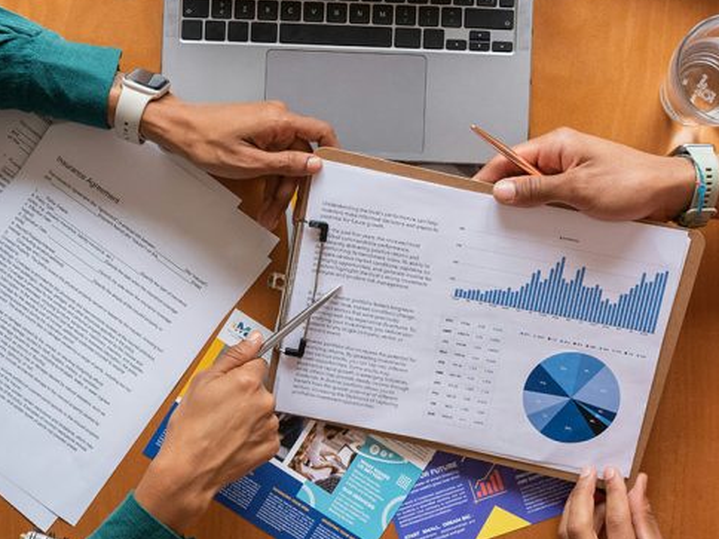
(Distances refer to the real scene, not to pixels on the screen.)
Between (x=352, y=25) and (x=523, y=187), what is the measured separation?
9.4 inches

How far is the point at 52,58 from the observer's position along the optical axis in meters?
0.97

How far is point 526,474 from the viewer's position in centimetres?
101

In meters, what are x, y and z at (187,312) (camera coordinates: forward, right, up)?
(1.01, -0.17, -0.04)

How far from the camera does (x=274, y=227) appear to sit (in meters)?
1.02

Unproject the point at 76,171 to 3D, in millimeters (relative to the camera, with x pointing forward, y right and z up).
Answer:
(1022, -283, 97)

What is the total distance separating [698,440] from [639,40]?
1.33 feet

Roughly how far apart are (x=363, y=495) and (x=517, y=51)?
1.54 ft

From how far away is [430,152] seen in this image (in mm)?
1039

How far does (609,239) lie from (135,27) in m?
0.52

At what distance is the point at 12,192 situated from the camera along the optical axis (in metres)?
1.02

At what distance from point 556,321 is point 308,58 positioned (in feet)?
1.18

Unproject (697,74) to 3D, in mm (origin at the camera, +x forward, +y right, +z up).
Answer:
(1079, 346, 198)

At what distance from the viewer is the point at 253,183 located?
1.03 m

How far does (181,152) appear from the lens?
3.26 feet

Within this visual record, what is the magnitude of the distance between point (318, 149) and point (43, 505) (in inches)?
17.3

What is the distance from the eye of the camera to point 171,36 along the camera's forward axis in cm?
103

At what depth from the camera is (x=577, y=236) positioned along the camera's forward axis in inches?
39.6
